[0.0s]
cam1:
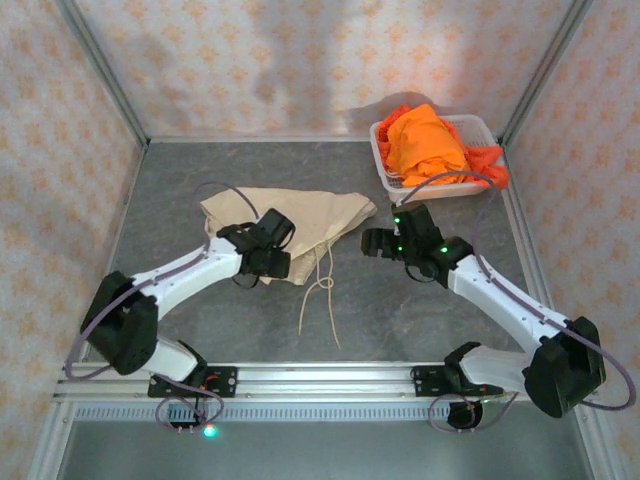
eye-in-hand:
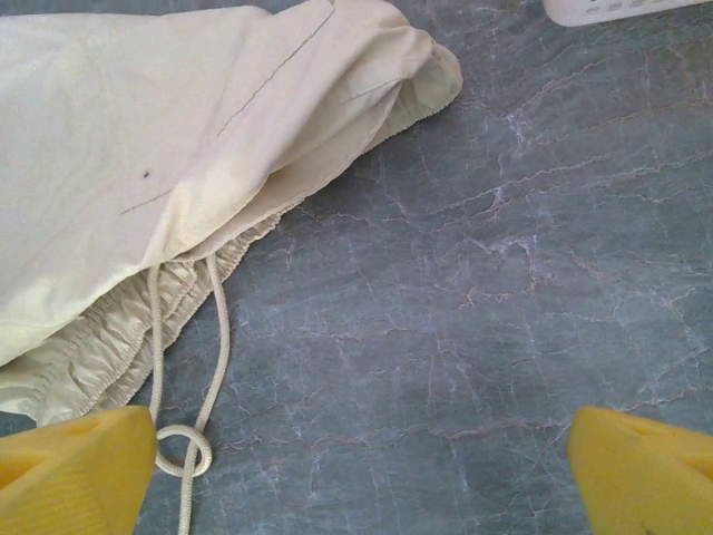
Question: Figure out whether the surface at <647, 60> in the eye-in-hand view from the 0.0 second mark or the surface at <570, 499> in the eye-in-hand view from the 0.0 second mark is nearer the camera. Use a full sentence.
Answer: Measured from the camera, the closer of the surface at <570, 499> in the eye-in-hand view from the 0.0 second mark and the surface at <647, 60> in the eye-in-hand view from the 0.0 second mark is the surface at <570, 499> in the eye-in-hand view from the 0.0 second mark.

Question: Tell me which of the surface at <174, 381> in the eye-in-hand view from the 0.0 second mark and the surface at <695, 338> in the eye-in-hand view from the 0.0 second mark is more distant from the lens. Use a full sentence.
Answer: Of the surface at <174, 381> in the eye-in-hand view from the 0.0 second mark and the surface at <695, 338> in the eye-in-hand view from the 0.0 second mark, the one sitting further away is the surface at <174, 381> in the eye-in-hand view from the 0.0 second mark.

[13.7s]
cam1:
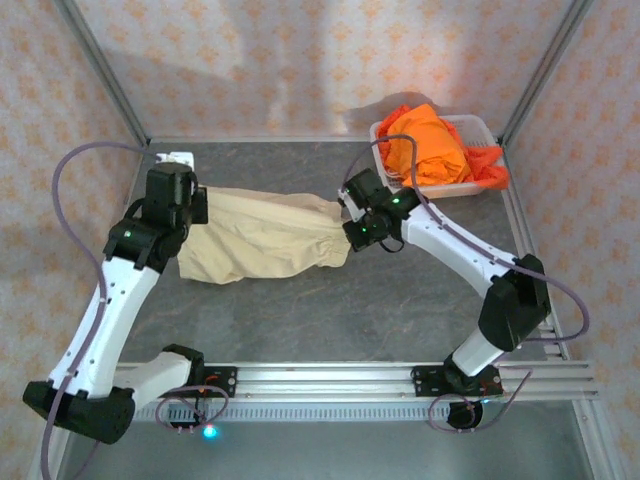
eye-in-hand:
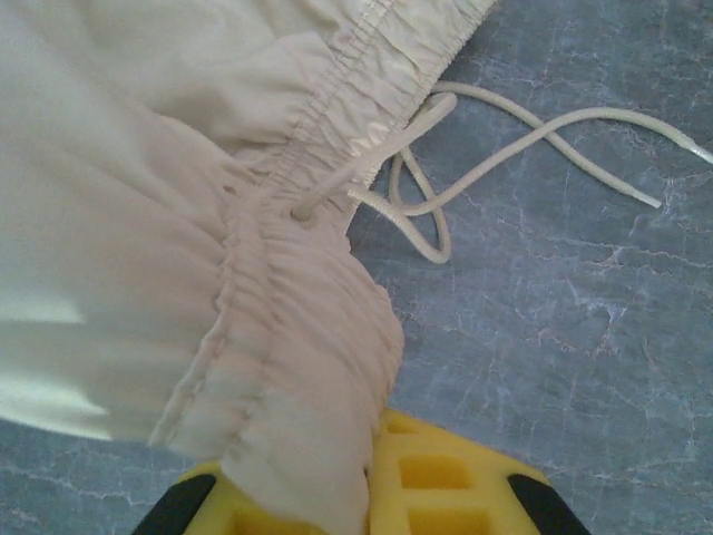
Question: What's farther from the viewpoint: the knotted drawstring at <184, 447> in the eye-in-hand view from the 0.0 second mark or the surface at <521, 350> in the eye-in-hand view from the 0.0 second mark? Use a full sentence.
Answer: Out of the knotted drawstring at <184, 447> in the eye-in-hand view from the 0.0 second mark and the surface at <521, 350> in the eye-in-hand view from the 0.0 second mark, the one further from the camera is the knotted drawstring at <184, 447> in the eye-in-hand view from the 0.0 second mark.

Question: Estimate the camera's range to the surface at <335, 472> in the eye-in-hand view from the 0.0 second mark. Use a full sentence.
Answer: The distance between the lens and the surface at <335, 472> in the eye-in-hand view from the 0.0 second mark is 0.228 m.

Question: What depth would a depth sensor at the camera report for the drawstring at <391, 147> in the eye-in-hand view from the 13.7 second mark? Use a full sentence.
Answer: Along the camera's viewing axis, the drawstring at <391, 147> in the eye-in-hand view from the 13.7 second mark is 0.207 m out.

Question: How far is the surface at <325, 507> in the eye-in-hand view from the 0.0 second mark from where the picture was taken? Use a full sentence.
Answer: The estimated depth of the surface at <325, 507> in the eye-in-hand view from the 0.0 second mark from the camera is 0.225 m.

